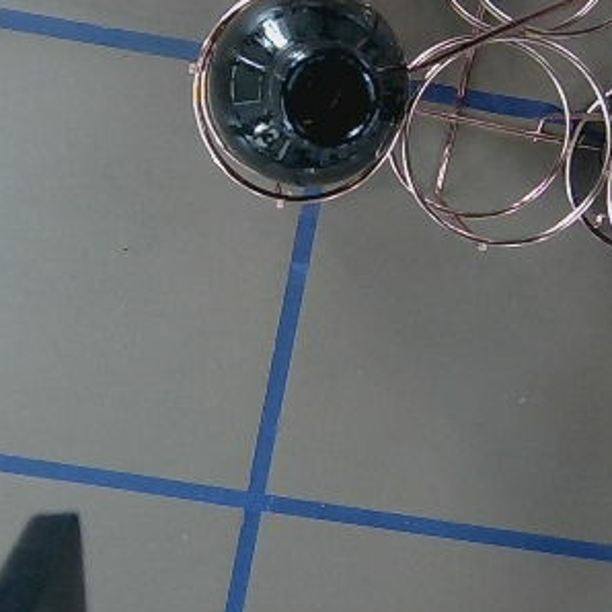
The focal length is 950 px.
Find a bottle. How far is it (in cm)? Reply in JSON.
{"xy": [307, 89], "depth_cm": 23.9}
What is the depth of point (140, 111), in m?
0.49
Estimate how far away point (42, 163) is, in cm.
49.5
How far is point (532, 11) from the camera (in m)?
0.49
